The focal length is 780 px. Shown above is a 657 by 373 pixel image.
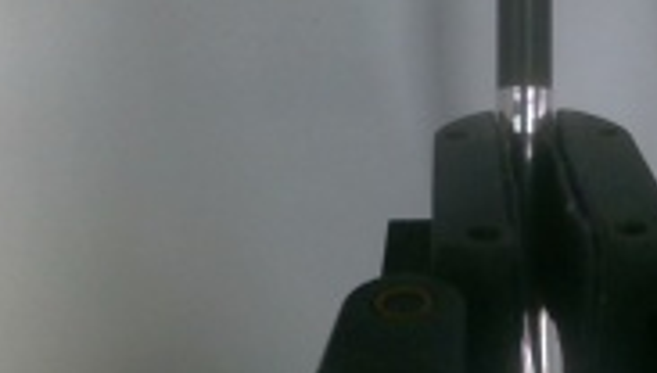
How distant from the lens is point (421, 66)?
0.162 m

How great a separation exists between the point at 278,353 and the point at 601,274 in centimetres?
10.7

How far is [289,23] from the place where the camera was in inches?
6.55

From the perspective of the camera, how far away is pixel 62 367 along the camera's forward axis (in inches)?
6.92

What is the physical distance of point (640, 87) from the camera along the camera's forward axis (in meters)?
0.153

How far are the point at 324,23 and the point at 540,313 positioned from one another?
0.309 ft

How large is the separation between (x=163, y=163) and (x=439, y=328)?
0.116 m

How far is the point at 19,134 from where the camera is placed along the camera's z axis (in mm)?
177

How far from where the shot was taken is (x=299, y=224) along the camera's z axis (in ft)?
0.546

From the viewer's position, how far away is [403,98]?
6.40 inches

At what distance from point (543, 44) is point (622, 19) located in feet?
0.259

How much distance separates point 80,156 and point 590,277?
0.425ft

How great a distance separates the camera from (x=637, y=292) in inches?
2.73

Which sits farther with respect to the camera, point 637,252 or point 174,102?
point 174,102

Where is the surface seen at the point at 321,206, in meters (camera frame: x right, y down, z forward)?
(-0.001, 0.004, 0.166)

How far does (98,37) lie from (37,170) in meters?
0.031

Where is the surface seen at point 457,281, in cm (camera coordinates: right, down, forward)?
(1.2, 0.9, 7.3)

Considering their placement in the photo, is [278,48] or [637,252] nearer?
[637,252]

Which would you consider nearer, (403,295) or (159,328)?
(403,295)

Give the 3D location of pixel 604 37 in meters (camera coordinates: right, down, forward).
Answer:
(0.057, -0.031, 0.154)

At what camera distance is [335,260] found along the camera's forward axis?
6.52 inches
